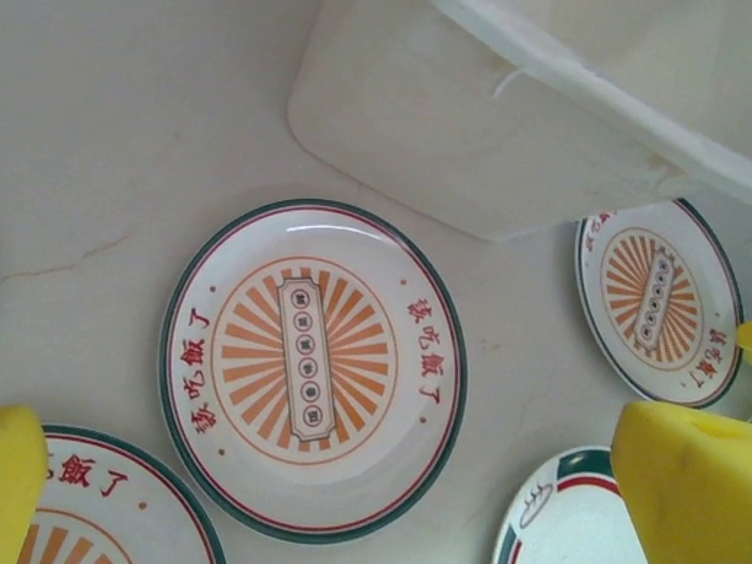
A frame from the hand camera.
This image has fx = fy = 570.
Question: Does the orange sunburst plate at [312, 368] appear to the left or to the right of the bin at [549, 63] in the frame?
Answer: left

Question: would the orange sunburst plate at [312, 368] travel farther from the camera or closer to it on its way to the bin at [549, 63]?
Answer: closer

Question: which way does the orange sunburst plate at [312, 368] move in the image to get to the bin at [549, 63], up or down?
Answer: up

